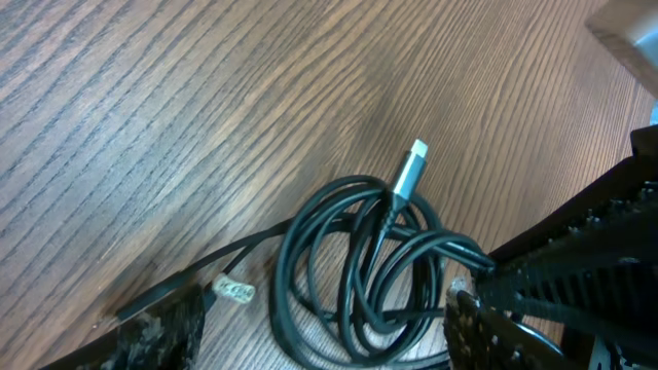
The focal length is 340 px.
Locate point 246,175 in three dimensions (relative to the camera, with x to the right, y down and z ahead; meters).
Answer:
(-0.051, -0.006, 0.205)

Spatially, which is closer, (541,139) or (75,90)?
(75,90)

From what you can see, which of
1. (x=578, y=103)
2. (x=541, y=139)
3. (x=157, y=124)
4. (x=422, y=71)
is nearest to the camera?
(x=157, y=124)

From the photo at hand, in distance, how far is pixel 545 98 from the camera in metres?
0.366

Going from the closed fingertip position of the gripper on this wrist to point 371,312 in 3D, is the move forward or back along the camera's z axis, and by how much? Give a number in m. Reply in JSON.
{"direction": "forward", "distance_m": 0.044}

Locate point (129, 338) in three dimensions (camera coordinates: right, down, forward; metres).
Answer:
(-0.038, 0.029, 0.063)

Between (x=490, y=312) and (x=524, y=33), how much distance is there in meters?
0.390

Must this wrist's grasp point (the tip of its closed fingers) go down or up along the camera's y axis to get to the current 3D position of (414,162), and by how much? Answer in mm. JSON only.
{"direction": "up", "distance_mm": 43}

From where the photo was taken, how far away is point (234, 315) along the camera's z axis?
0.192 meters

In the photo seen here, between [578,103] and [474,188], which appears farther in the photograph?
[578,103]

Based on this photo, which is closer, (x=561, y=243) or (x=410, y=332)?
(x=561, y=243)

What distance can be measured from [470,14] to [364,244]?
293 millimetres

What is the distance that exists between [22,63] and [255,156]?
12.1cm

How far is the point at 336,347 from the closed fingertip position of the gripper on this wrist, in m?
0.143

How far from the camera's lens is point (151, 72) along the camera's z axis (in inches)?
7.37

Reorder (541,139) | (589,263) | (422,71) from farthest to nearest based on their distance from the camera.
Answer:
(541,139) → (422,71) → (589,263)

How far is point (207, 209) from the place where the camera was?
0.630 ft

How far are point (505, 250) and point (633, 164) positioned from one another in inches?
2.26

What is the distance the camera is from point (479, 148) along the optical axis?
0.306 metres

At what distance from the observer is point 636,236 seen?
11.0 centimetres

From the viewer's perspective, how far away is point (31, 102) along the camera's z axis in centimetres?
16.1

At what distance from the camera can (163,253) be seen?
179 mm

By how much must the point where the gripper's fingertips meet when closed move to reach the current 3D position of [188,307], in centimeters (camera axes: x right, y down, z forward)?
(-3.6, -0.2, -0.8)

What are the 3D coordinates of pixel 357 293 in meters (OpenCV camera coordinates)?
(0.011, 0.044, 0.137)

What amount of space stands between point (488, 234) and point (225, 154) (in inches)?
9.24

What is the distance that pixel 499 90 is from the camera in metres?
0.329

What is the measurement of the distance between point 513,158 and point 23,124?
36.8 centimetres
